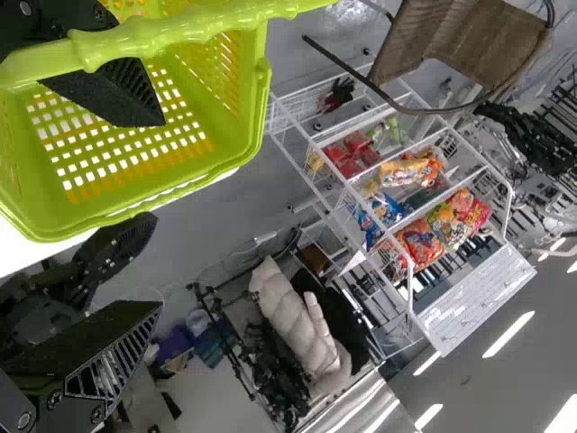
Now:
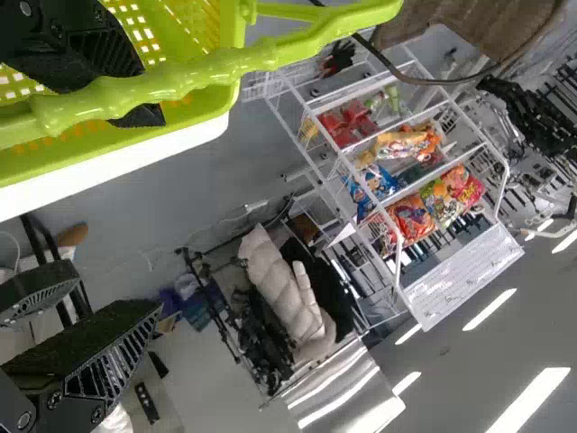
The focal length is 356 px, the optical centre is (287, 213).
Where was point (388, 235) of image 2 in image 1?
[398, 261]
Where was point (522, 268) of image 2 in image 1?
[535, 289]
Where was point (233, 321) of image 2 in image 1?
[247, 356]
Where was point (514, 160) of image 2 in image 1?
[517, 180]
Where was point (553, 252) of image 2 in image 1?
[568, 271]
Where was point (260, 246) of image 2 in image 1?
[270, 278]
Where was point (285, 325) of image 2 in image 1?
[299, 358]
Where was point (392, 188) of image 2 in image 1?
[399, 214]
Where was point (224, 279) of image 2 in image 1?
[235, 314]
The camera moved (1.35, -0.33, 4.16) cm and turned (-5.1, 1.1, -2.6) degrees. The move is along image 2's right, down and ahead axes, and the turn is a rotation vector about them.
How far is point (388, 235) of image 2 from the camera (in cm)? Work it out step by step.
In image 1: (398, 261)
Lens distortion: small
Corrected for the turn = (398, 261) rotated by (5.1, -1.1, 2.6) degrees = (388, 234)
Parallax in y = 234 - 235 = -1 px, too small to triangulate
Estimated depth: about 152.9 cm
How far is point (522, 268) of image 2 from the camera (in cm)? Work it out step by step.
In image 1: (535, 289)
Lens distortion: small
Corrected for the turn = (535, 289) rotated by (5.1, -1.1, 2.6) degrees = (518, 266)
Parallax in x = 518 - 522 = -4 px, too small to triangulate
Estimated depth: about 684.2 cm
